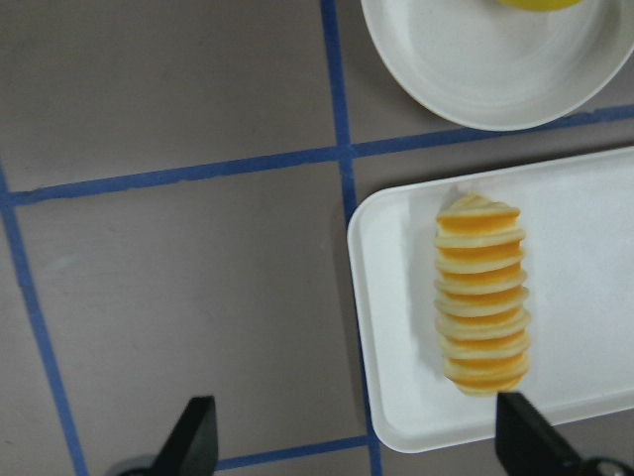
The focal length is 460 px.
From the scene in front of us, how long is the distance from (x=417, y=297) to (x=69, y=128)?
0.274 metres

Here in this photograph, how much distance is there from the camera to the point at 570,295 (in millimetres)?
363

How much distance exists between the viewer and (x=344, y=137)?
0.323m

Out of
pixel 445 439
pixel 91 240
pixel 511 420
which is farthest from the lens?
pixel 445 439

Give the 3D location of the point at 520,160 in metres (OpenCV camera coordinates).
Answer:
(0.149, -0.058, 0.338)

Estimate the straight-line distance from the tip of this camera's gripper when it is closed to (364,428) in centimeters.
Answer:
24.5

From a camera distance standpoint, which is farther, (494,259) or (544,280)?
(544,280)

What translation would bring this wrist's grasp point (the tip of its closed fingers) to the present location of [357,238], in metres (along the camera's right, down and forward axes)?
(0.016, -0.059, 0.176)

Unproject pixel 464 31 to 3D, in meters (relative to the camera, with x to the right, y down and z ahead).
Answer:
(0.098, -0.140, 0.308)

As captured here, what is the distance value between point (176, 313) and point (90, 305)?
0.062m

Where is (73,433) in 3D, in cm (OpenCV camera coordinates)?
(-19.3, 15.3, 36.1)

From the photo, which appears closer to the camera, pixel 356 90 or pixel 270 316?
pixel 356 90

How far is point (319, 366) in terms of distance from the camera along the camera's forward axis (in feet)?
1.198

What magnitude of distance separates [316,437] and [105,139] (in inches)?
11.06

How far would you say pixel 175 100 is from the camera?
1.011ft

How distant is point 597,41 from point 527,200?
0.378ft

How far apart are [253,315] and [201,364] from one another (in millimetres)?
57

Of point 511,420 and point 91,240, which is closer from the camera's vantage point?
point 511,420

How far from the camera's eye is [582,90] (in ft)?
1.006

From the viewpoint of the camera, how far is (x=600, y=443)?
398mm

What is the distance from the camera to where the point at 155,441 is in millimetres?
369

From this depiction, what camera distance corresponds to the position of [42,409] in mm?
354

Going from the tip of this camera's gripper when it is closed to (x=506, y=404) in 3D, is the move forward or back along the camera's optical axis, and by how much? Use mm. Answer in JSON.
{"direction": "back", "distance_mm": 23}

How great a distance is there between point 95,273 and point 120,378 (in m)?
0.086

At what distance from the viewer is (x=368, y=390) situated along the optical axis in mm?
374

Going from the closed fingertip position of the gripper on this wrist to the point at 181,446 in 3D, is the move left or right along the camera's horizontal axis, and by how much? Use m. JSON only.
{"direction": "left", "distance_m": 0.047}

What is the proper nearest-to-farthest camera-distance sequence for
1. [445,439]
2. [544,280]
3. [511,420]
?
[511,420] < [544,280] < [445,439]
